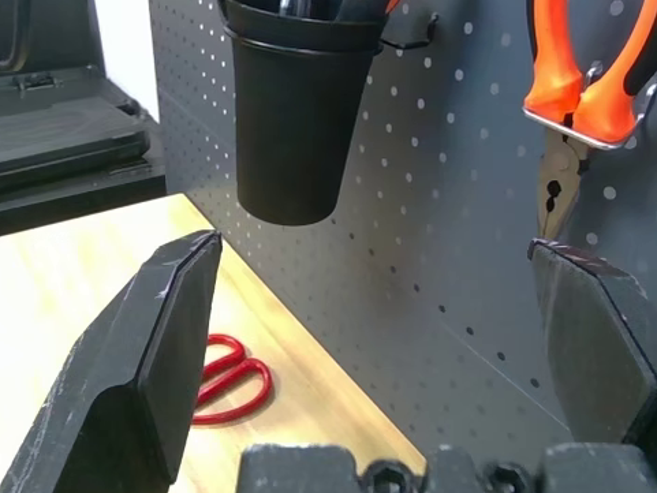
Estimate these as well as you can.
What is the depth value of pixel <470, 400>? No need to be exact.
35 cm
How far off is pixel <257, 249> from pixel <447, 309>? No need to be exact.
27 cm
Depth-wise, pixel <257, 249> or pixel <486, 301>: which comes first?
pixel <486, 301>
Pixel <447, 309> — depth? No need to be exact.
35 cm
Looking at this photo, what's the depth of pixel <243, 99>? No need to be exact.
28 cm
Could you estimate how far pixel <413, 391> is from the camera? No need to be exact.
40 cm
